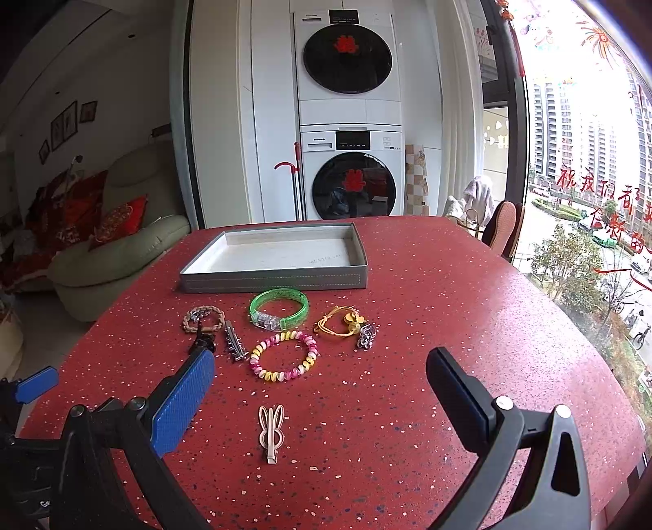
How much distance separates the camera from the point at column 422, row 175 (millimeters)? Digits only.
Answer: 1396
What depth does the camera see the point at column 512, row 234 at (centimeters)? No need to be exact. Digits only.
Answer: 78
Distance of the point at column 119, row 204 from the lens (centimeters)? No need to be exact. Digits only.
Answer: 129
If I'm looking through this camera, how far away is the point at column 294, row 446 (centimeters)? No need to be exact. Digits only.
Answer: 16
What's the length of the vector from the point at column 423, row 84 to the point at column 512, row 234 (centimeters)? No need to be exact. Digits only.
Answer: 116
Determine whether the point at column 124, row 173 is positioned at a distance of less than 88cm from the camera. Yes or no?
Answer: No
